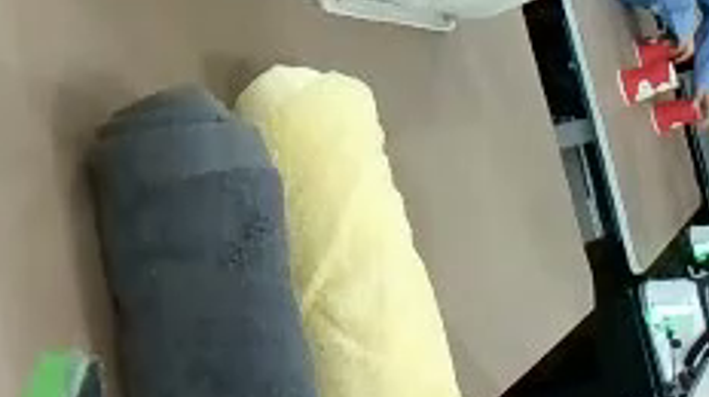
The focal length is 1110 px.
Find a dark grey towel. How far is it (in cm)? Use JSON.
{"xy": [212, 364], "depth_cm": 42.5}
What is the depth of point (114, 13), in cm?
52.0
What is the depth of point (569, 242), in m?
1.181
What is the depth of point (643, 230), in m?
2.144
